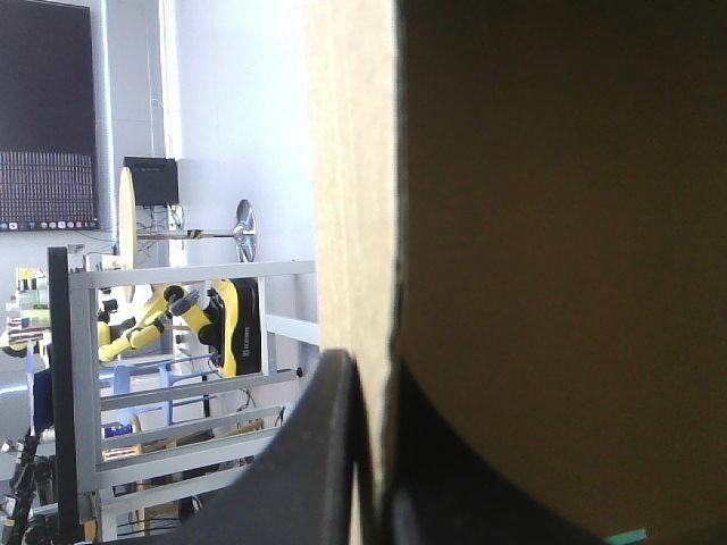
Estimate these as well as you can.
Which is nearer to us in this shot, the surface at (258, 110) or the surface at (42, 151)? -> the surface at (258, 110)
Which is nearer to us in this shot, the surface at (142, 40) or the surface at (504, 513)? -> the surface at (504, 513)
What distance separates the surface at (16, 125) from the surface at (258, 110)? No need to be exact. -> 2.3 m
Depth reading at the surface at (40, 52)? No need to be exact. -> 4.1 m
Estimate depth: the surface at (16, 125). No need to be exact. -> 4.0 m
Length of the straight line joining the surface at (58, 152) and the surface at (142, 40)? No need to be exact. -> 1.1 m
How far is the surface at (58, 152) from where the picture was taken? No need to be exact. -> 4.2 m
